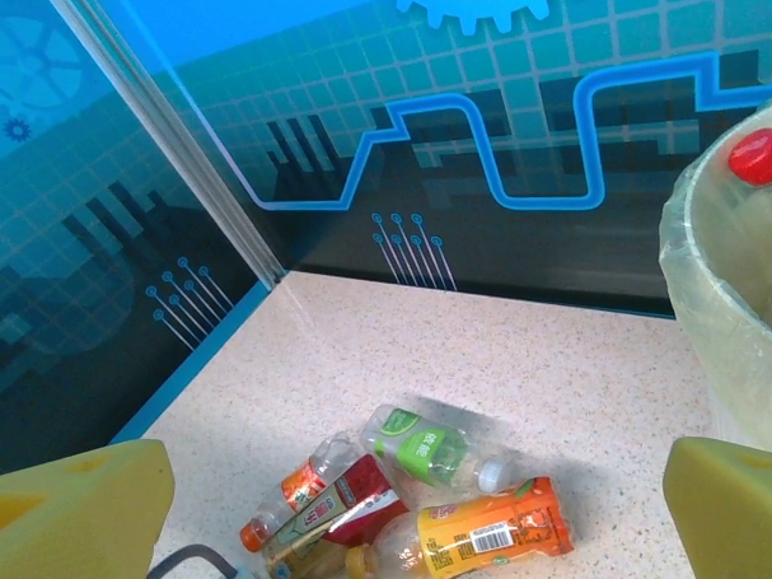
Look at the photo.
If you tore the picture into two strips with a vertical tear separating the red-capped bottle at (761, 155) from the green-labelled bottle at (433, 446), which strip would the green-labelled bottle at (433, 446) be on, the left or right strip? left
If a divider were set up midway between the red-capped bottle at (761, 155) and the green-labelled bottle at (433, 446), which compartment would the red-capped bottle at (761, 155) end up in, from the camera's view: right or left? right
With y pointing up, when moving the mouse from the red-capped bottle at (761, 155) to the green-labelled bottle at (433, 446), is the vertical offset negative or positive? negative
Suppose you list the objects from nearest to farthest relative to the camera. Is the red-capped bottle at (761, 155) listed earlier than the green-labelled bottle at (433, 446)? yes
